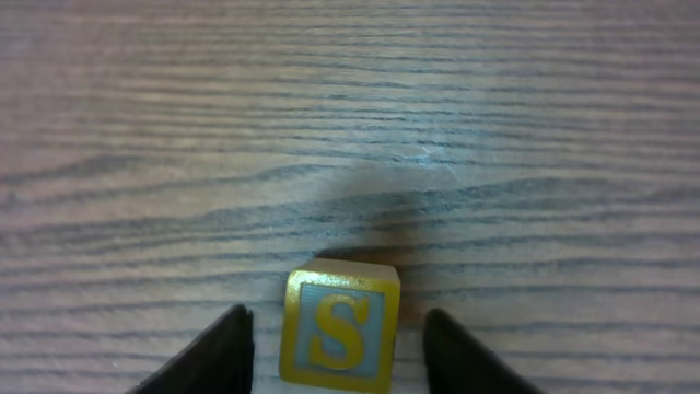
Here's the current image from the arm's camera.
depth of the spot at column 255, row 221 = 128 millimeters.
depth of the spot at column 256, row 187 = 129 millimeters.
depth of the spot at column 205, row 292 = 128 millimeters.
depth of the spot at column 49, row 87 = 139 millimeters.
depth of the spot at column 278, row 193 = 128 millimeters.
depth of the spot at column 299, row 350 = 90 millimeters.
